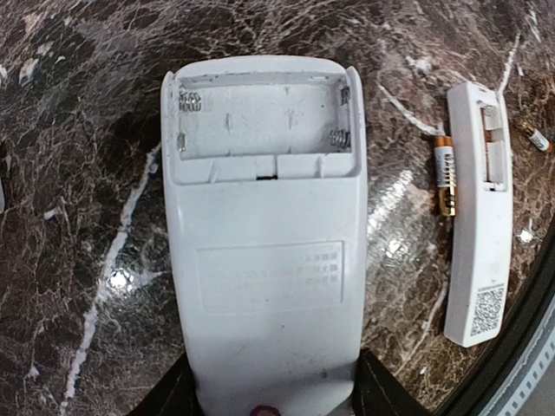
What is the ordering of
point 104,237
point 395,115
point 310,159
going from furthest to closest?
point 395,115 → point 104,237 → point 310,159

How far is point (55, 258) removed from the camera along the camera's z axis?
0.386 ft

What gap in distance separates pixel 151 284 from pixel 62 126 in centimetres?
8.9

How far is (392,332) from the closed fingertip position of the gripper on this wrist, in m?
0.08

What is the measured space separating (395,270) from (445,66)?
0.421ft

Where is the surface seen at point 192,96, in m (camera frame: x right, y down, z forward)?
(-0.022, -0.032, 0.079)

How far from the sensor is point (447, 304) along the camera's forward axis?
0.15 metres

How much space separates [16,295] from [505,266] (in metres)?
0.27

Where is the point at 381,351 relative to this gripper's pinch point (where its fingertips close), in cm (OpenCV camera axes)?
(5.9, 2.4, 5.0)

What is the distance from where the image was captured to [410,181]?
144 millimetres

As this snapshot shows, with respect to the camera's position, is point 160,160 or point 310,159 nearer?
point 310,159

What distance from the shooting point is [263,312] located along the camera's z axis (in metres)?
0.08

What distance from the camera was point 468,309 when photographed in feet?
0.42

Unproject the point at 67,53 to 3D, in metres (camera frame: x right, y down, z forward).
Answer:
(-0.107, -0.082, 0.116)

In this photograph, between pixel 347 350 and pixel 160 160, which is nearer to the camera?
pixel 347 350

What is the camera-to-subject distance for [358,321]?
0.08m

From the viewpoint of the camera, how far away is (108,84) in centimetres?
12.1

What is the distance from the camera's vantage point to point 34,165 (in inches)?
4.53

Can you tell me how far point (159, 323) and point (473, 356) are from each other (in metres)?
0.20

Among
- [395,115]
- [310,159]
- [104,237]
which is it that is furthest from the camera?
[395,115]

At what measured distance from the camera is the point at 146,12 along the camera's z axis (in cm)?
12.2

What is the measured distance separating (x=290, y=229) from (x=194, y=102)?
0.04 metres

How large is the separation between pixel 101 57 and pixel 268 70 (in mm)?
102

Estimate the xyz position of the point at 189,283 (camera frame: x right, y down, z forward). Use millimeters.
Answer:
(-21, 20, 75)

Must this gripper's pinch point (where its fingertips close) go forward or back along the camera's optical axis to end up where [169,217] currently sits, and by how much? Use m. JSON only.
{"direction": "back", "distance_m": 0.017}

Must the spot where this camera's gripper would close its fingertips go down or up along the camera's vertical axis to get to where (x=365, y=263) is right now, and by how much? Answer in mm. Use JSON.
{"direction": "up", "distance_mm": 39}

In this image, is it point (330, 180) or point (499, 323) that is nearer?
point (330, 180)
